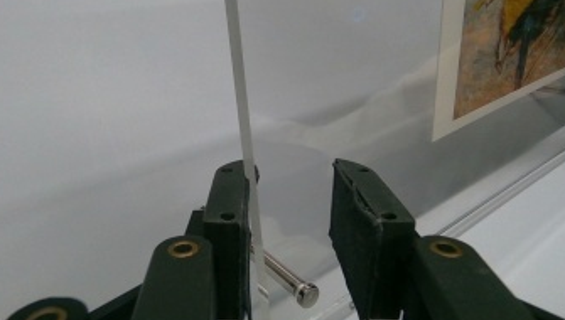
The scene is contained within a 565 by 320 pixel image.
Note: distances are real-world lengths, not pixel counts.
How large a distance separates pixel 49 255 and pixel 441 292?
138mm

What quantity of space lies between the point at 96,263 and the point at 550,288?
217 mm

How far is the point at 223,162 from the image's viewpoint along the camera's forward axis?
0.618 feet

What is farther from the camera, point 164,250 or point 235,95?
point 235,95

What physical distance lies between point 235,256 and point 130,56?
0.185m

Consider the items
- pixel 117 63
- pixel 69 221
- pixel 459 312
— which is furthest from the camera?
pixel 117 63

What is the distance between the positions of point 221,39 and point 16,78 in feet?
0.424

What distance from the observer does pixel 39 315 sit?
0.175ft

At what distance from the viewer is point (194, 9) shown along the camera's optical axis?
271 millimetres

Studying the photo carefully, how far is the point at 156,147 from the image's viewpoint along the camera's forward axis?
18.2 centimetres

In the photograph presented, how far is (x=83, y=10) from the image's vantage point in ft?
0.766

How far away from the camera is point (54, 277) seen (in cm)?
13.0

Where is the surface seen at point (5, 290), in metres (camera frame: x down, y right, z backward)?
(0.047, -0.100, -0.122)

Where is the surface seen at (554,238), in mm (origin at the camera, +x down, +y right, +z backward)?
(45, 154, -219)

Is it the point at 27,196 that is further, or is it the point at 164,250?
the point at 27,196

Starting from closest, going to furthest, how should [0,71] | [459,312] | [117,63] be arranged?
[459,312] → [0,71] → [117,63]

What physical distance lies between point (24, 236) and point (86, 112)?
0.073 metres

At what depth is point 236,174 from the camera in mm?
101

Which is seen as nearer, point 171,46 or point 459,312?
point 459,312

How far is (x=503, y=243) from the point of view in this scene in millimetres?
207

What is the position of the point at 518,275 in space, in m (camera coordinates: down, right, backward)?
(0.059, 0.120, -0.194)

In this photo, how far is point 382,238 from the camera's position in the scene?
0.077 m
